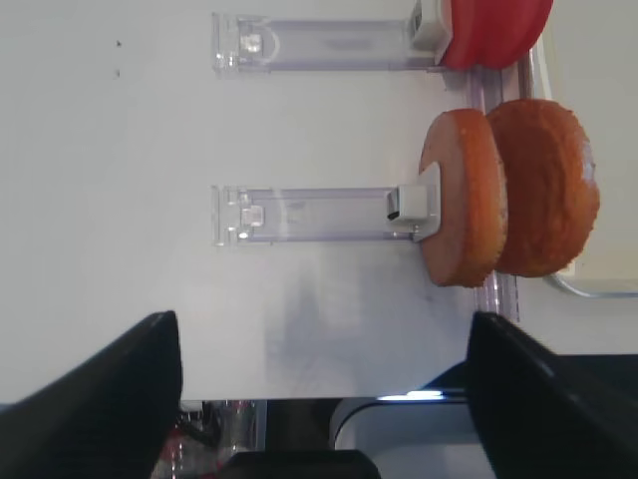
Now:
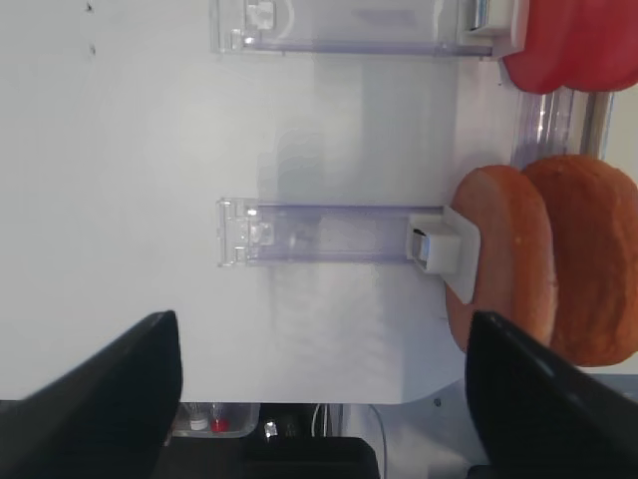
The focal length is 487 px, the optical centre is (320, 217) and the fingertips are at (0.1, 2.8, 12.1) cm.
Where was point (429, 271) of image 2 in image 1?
[401, 217]
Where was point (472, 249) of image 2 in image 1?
[434, 186]
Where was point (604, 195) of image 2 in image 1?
[540, 118]
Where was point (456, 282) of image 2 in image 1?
[426, 225]
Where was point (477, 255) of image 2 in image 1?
[439, 187]
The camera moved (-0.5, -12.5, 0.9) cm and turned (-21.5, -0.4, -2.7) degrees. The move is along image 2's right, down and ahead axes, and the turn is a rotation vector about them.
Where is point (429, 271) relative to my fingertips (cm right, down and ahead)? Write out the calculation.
Match in image 1: (401, 217)
Lens distortion: small
Without the rotation = (401, 217) rotated by (21.5, 0.4, 2.7) degrees = (415, 30)
Disparity in y = 30 - 271 = -241 px
Pixels from centre = 30 - 217 = -187 px
Depth = (focal length * move down - pixels from centre * move ahead) / disparity = (487 * (-12.5) - (-187) * 0.9) / (-241) = (-6087.5 - (-168.3)) / (-241) = -5919.2 / (-241) = 24.6 cm
Right of the camera = (x - centre x) * depth / focal length = (429 - 320) * 24.6 / 487 = 5.5 cm
Down from the camera = (y - centre y) * depth / focal length = (271 - 217) * 24.6 / 487 = 2.7 cm
Offset = (right, down, depth) - fingertips = (5.5, 2.7, 24.6) - (0.1, 2.8, 12.1) = (5.4, -0.1, 12.5) cm
Between the fingers? no
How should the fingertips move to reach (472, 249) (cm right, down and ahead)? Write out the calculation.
Match in image 1: (434, 186)
Lens distortion: small
Without the rotation = (434, 186) rotated by (21.5, 0.4, 2.7) degrees = (455, -5)
Disparity in y = -5 - 249 = -254 px
Pixels from centre = -5 - 217 = -222 px
Depth = (focal length * move down - pixels from centre * move ahead) / disparity = (487 * (-12.5) - (-222) * 0.9) / (-254) = (-6087.5 - (-199.8)) / (-254) = -5887.7 / (-254) = 23.2 cm
Right of the camera = (x - centre x) * depth / focal length = (472 - 320) * 23.2 / 487 = 7.2 cm
Down from the camera = (y - centre y) * depth / focal length = (249 - 217) * 23.2 / 487 = 1.5 cm
Offset = (right, down, depth) - fingertips = (7.2, 1.5, 23.2) - (0.1, 2.8, 12.1) = (7.1, -1.3, 11.1) cm
Between the fingers? no
